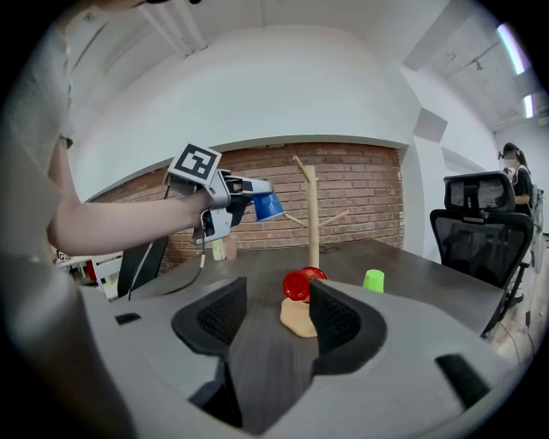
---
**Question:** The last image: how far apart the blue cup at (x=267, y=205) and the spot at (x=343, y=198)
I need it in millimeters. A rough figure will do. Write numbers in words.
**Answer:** seven hundred fourteen millimetres

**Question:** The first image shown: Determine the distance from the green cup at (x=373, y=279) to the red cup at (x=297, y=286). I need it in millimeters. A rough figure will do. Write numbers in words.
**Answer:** two hundred twenty-six millimetres

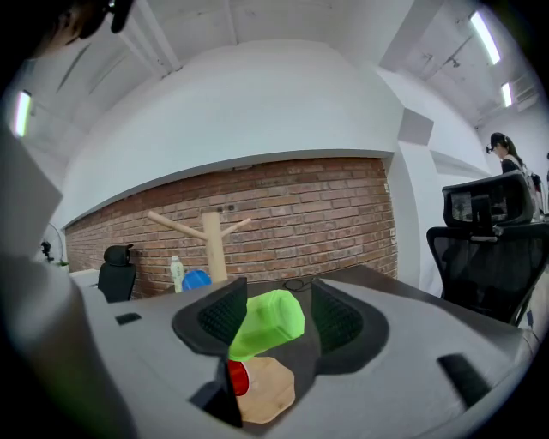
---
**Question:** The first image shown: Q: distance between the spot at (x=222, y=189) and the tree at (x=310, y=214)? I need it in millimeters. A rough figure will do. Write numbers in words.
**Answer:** one hundred seventy-two millimetres

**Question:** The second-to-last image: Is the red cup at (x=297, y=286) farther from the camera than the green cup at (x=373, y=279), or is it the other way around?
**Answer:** the green cup

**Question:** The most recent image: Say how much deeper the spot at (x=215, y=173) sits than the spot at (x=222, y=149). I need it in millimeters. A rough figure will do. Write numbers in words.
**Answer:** one hundred thirty-four millimetres

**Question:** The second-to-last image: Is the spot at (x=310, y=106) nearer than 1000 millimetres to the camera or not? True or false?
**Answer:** true

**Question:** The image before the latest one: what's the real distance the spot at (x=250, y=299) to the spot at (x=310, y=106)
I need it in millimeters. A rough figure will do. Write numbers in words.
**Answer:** one thousand eighteen millimetres

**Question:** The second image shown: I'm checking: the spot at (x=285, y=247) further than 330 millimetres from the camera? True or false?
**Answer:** true

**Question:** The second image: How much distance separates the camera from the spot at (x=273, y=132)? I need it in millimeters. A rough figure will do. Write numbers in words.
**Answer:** six hundred twenty-three millimetres

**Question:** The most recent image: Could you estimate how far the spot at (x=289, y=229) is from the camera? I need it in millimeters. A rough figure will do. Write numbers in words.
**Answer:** seven hundred twenty millimetres

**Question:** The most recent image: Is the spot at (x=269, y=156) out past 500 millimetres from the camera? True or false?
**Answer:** true

